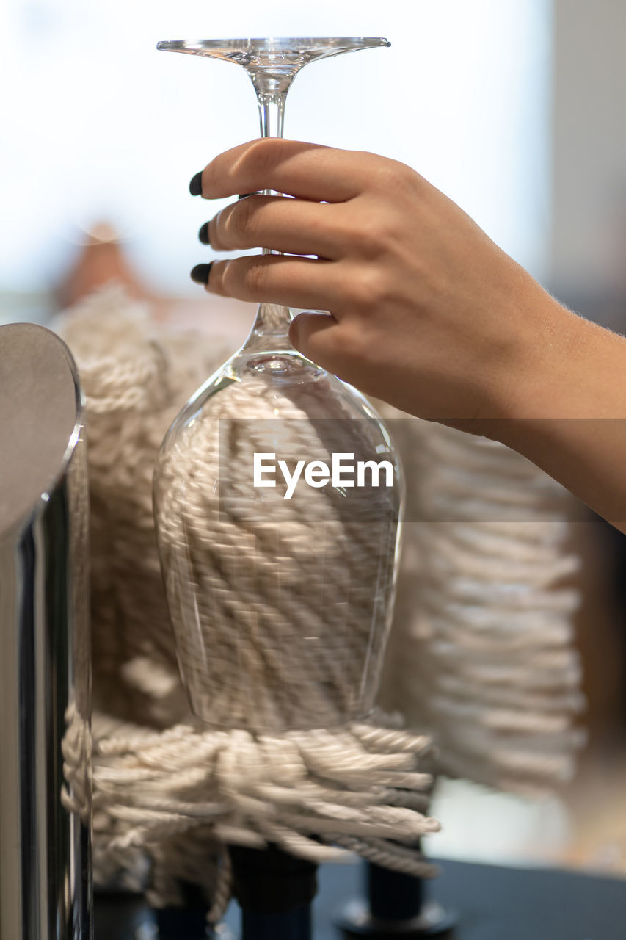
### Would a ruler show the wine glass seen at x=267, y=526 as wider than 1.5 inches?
yes

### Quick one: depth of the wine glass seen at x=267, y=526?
about 42.4 centimeters

